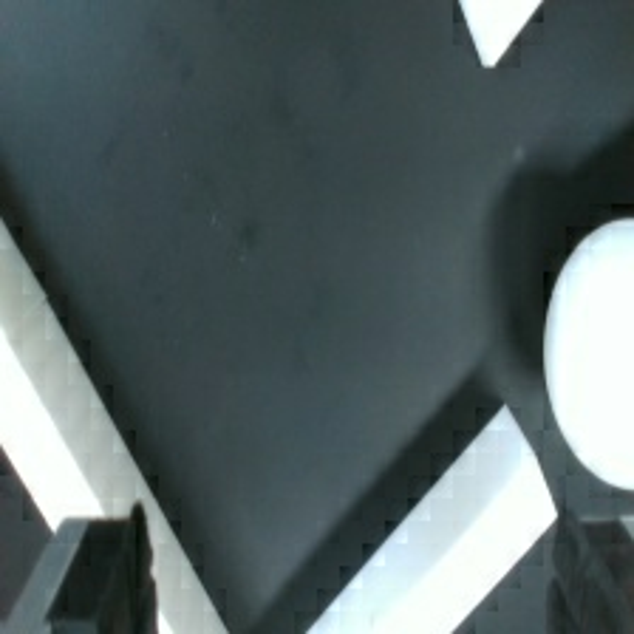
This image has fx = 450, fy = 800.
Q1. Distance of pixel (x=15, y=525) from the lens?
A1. ~21.7 centimetres

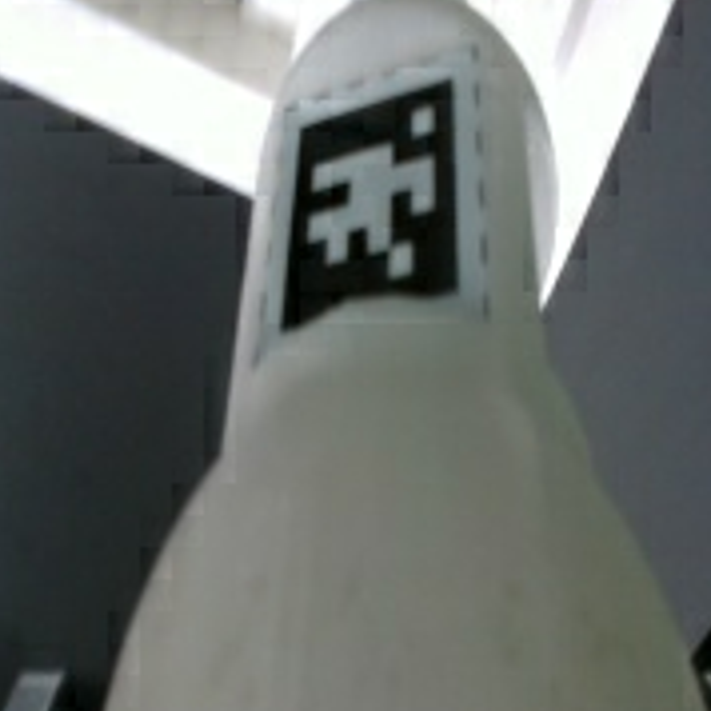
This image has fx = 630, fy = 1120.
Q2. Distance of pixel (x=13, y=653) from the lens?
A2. ~34.2 centimetres

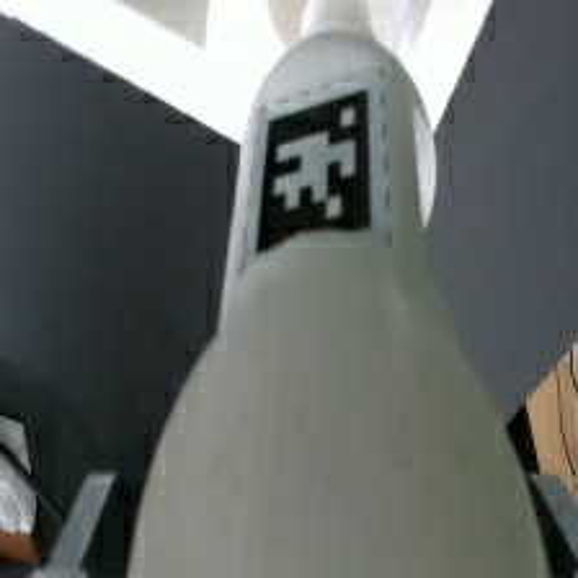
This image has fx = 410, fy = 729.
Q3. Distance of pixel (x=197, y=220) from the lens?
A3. ~24.5 centimetres

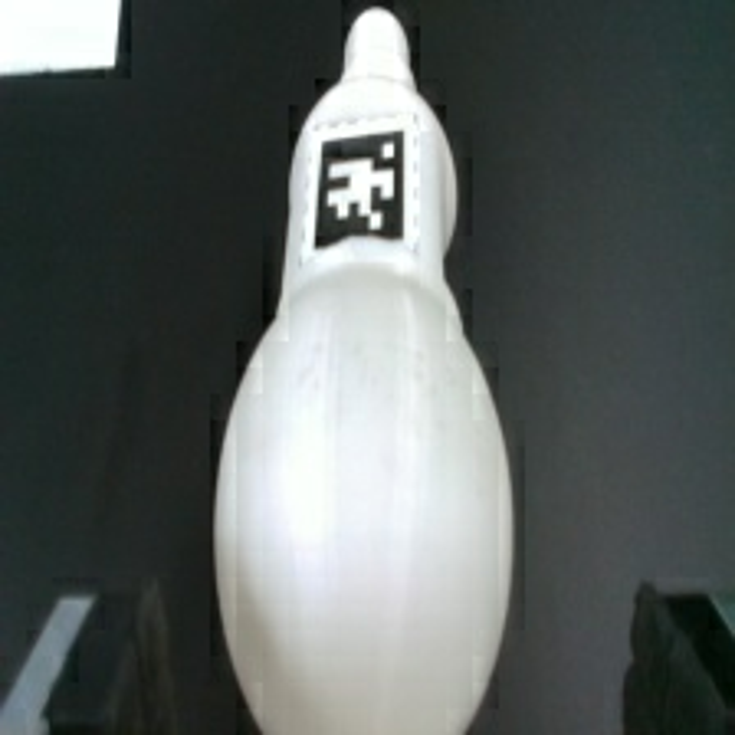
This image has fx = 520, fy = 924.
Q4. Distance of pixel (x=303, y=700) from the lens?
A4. ~8.4 centimetres

